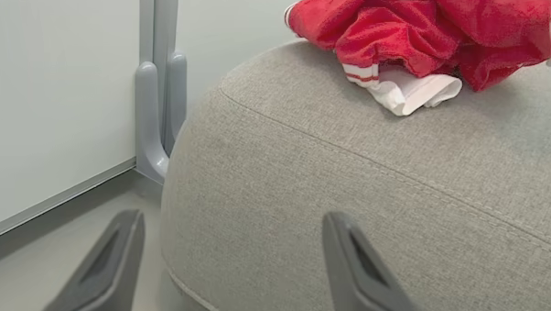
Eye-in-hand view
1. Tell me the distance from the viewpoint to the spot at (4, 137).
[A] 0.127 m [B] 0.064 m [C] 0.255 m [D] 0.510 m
[D] 0.510 m
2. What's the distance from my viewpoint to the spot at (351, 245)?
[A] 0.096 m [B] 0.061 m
[A] 0.096 m
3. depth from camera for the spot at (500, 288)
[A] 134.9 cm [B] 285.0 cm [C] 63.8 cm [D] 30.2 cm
[D] 30.2 cm
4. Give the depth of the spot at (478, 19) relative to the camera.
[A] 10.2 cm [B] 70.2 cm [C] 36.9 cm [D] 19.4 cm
[C] 36.9 cm
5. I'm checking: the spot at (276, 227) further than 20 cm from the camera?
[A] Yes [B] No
[A] Yes
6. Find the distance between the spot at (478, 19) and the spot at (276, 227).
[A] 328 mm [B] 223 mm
[B] 223 mm
